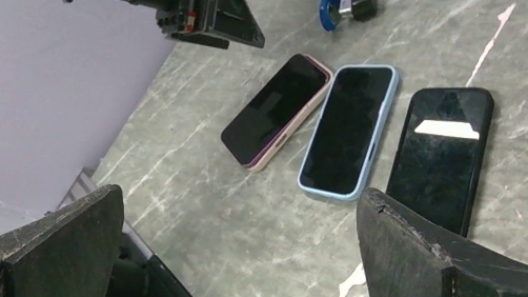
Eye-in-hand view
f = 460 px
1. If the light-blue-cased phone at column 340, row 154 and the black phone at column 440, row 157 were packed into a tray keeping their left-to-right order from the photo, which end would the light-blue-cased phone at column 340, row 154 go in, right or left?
Left
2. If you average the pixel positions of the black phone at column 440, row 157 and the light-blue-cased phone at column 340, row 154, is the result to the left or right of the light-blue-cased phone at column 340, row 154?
Right
